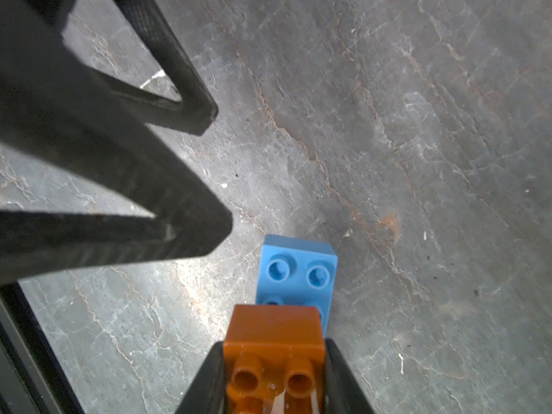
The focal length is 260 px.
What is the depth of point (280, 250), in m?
0.11
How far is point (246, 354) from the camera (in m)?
0.08
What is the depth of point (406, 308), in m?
0.19
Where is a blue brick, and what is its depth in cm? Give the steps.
Pixel: (298, 263)
Endpoints: (258, 278), (332, 290)
Span in the image = sqrt((332 - 258)^2 + (290 - 278)^2) = 75 px
Physical span ≈ 3.1 cm
Distance = focal length * physical span / span in the image = 260 * 3.1 / 75 = 10.7 cm
